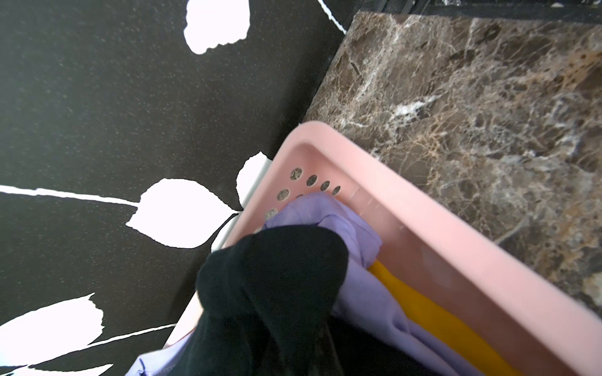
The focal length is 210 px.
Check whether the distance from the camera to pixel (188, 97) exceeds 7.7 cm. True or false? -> true
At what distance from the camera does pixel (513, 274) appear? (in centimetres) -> Its depth is about 5.4 cm.
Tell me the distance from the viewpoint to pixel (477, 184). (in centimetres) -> Its depth is about 12.6 cm.
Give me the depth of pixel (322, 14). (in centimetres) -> 19.5 cm from the camera.
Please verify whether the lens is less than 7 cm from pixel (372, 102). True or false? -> false
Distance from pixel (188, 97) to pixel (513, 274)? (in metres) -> The distance is about 0.197 m.
